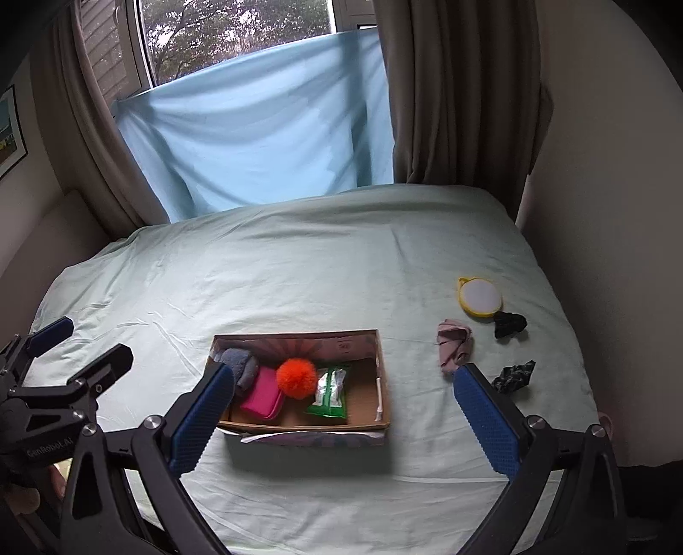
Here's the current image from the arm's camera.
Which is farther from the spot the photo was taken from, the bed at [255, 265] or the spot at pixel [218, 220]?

spot at pixel [218, 220]

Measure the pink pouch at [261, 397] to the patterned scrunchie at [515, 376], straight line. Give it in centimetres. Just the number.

44.5

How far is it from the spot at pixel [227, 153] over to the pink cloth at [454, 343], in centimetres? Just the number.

108.2

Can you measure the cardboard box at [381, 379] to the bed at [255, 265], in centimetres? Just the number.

48.4

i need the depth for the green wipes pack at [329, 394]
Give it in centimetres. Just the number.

40.7

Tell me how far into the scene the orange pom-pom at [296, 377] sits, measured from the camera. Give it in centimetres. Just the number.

40.7

